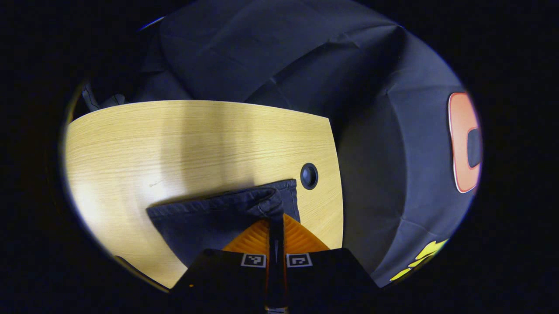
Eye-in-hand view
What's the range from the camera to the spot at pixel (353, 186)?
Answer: Around 33.0 centimetres
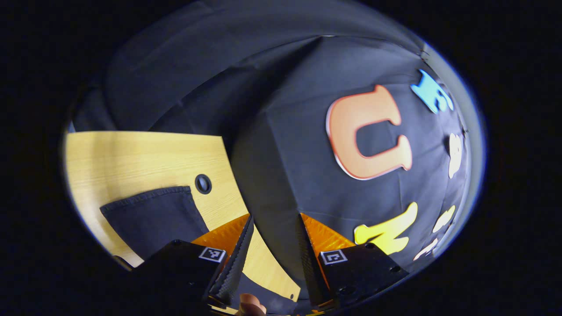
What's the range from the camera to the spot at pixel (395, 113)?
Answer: Around 29.7 centimetres
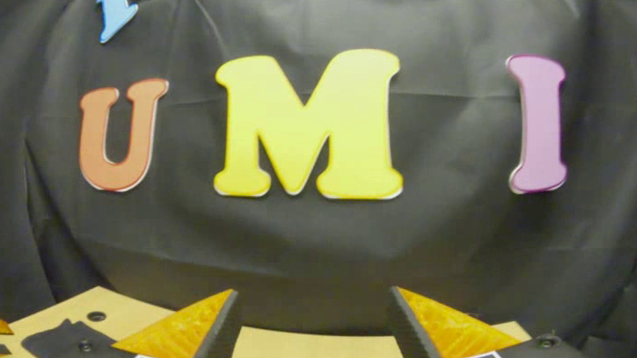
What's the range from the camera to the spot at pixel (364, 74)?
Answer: Around 55.2 centimetres
